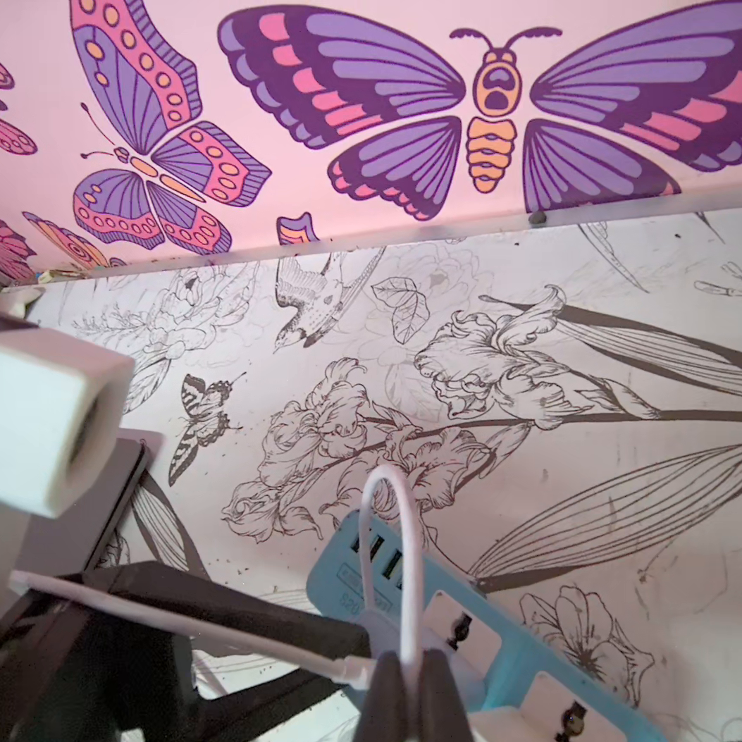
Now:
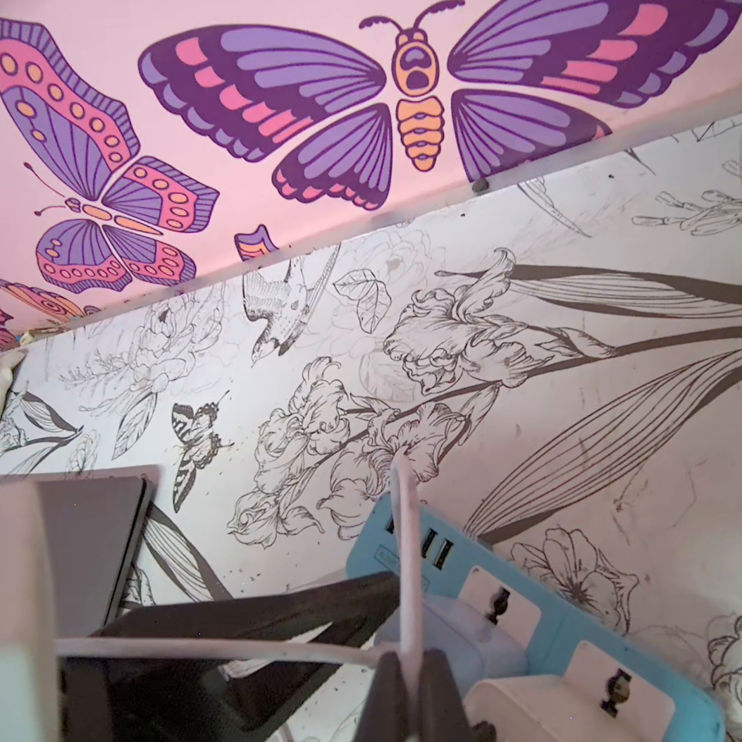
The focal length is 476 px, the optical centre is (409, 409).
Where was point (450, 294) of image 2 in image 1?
[492, 321]
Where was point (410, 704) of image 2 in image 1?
on the gripper
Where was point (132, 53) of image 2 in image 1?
[214, 16]
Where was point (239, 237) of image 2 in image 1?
[281, 220]
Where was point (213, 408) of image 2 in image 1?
[227, 387]
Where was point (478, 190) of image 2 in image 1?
[534, 222]
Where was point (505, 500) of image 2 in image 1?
[521, 545]
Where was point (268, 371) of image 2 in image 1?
[289, 361]
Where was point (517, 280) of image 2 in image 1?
[565, 320]
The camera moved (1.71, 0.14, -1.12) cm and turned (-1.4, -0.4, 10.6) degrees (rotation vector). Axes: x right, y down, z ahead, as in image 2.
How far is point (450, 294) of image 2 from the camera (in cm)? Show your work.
In image 1: (492, 321)
Lens distortion: small, but non-square pixels can throw off triangulation
Depth by eye ~ 31.1 cm
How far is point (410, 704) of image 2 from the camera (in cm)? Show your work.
In image 1: it moves with the camera, so can't triangulate
Depth by eye ~ 8.2 cm
